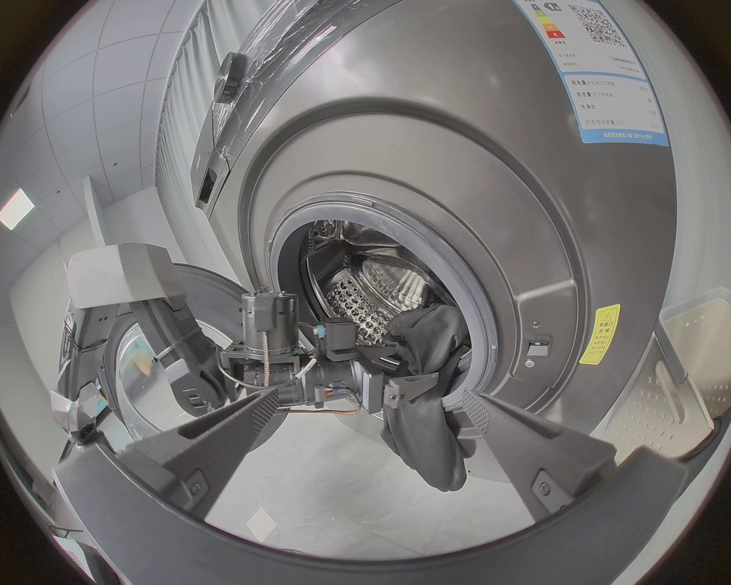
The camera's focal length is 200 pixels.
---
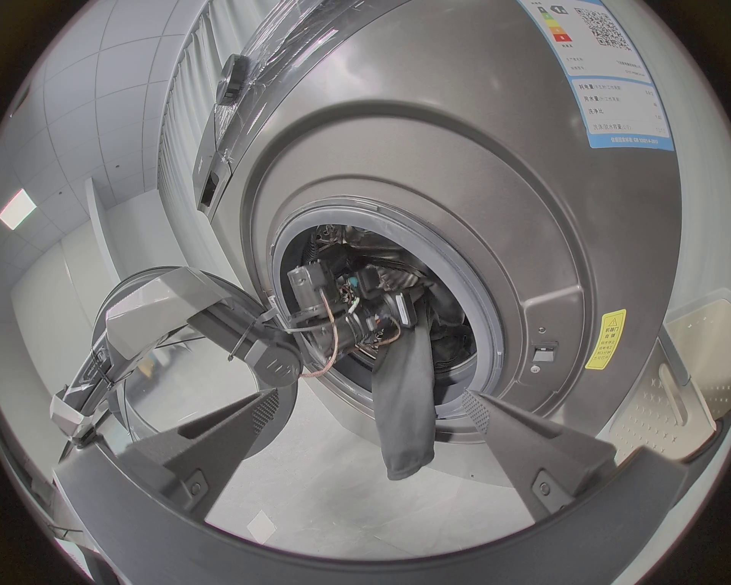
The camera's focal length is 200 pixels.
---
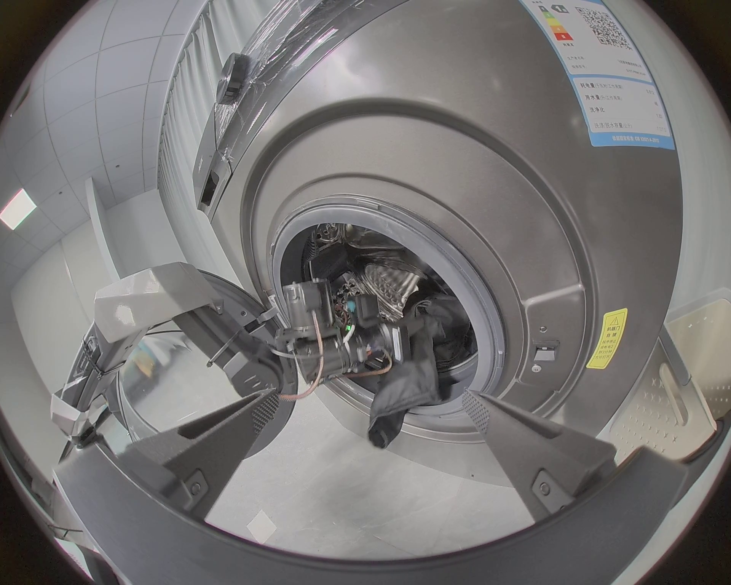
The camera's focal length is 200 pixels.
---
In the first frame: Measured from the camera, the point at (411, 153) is 10.6 centimeters away.
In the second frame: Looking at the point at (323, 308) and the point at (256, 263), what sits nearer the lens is the point at (323, 308).
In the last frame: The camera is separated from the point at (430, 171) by 10.7 centimeters.
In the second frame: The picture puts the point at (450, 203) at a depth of 11.2 centimeters.
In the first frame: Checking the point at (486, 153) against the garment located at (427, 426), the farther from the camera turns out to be the garment located at (427, 426).
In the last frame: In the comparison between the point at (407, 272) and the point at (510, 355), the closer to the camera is the point at (510, 355).
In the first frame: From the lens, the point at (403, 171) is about 11.6 centimeters away.
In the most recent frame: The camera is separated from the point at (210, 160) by 19.9 centimeters.
